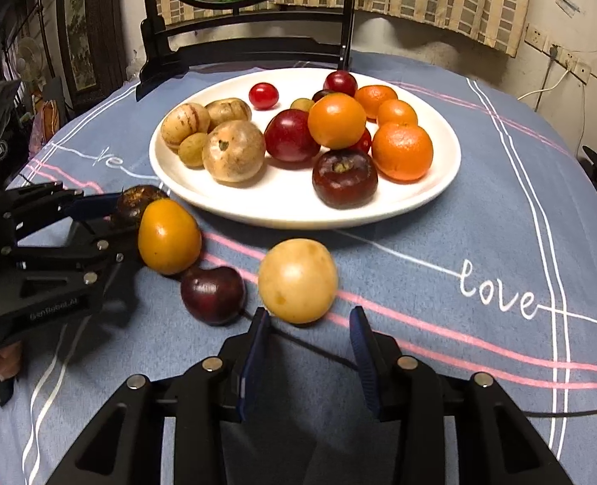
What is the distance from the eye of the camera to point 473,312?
11.8 cm

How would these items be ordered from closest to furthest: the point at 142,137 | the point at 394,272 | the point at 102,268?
the point at 102,268, the point at 394,272, the point at 142,137

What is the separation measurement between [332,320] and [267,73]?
0.282 meters

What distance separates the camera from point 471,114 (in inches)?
9.82

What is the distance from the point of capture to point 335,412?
97 mm

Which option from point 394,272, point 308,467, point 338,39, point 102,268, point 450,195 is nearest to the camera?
point 308,467

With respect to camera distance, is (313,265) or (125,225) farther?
(125,225)

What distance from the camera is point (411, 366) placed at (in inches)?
2.71

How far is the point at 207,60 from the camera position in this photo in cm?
34.6

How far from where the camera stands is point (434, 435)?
0.043m

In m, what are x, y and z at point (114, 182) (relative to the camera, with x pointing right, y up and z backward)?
(-0.173, 0.056, -0.196)

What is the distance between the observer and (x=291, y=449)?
87mm

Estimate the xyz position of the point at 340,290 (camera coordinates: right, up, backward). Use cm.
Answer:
(2.2, -2.5, -13.4)

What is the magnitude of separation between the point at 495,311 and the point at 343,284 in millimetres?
94

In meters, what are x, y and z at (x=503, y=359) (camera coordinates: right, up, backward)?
(0.111, -0.064, -0.099)

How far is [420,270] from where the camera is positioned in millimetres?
138

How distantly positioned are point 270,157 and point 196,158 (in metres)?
0.057

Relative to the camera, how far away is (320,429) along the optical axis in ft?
0.304

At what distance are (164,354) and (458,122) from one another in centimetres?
34.4

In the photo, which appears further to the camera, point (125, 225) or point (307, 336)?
point (125, 225)

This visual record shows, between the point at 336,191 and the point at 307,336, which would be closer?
the point at 307,336

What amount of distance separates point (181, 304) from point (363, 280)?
10.1 cm

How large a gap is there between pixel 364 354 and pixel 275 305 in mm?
41
